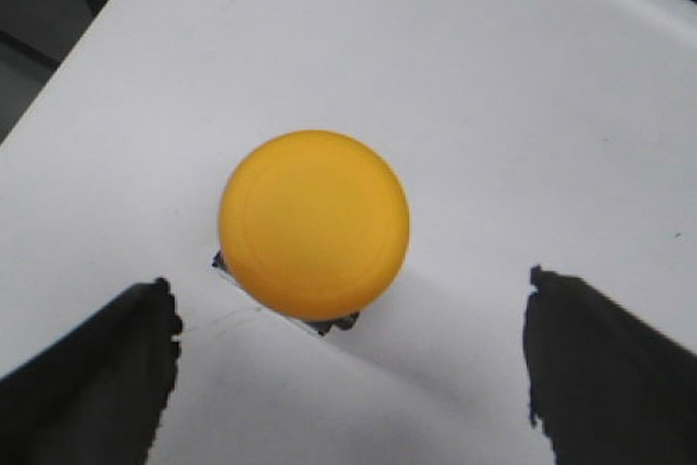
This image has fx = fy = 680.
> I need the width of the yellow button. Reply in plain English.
0.037 m or so.
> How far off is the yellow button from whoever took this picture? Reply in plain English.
Looks like 0.135 m.
